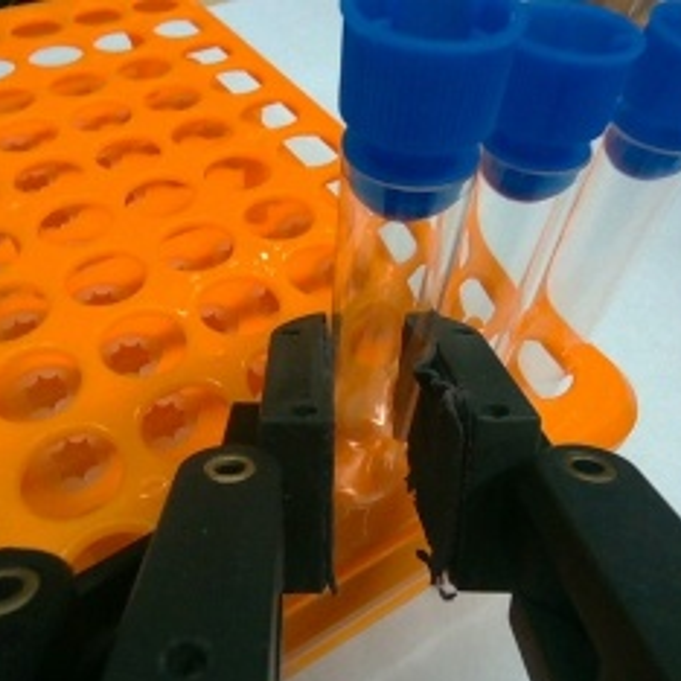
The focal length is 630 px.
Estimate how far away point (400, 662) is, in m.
0.139
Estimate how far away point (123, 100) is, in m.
0.195
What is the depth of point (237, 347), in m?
0.133
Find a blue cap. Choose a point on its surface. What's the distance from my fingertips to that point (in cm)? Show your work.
Where the fingertips would meet: pixel (365, 391), depth ≈ 11.4 cm
Blue cap: pixel (426, 48), depth ≈ 4.5 cm
Forward = object depth - fingertip depth = 4.5 - 11.4 = -6.9 cm
Right of the fingertips ≈ -0.1 cm
Down from the fingertips ≈ -2.9 cm
Total distance = √(forward² + right² + down²) = √((-6.9)² + (-0.1)² + (-2.9)²) = 7.5 cm
